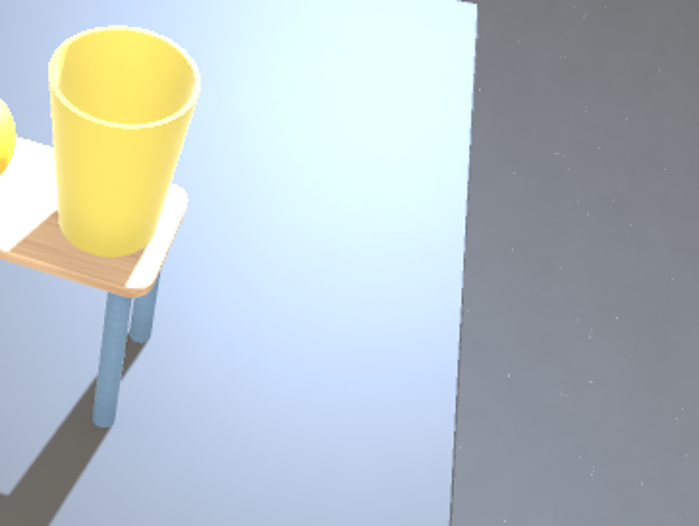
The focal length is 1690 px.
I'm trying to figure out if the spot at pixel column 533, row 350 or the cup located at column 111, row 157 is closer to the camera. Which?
the cup located at column 111, row 157
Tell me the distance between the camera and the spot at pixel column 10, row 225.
approximately 958 mm
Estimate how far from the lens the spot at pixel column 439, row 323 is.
approximately 1150 mm
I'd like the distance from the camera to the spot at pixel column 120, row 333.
approximately 976 mm
